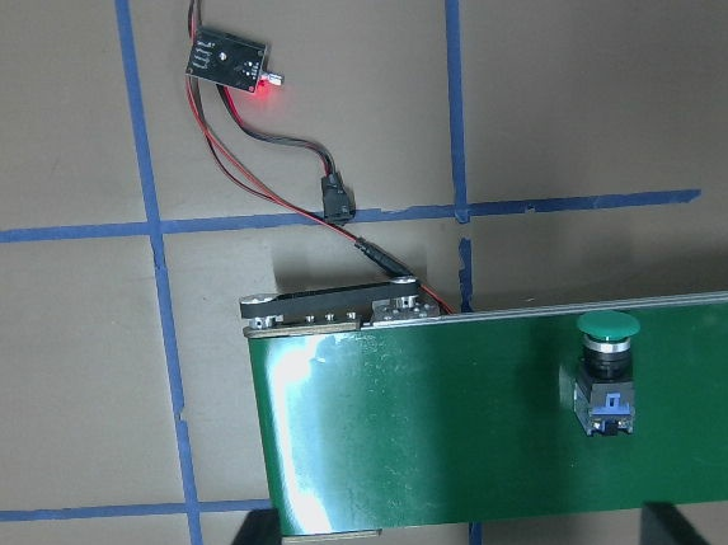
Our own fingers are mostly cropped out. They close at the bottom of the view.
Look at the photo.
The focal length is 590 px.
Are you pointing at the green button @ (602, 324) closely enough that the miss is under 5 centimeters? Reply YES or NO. NO
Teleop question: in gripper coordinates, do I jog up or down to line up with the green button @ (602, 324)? up
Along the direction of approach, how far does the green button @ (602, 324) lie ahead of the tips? 225 millimeters
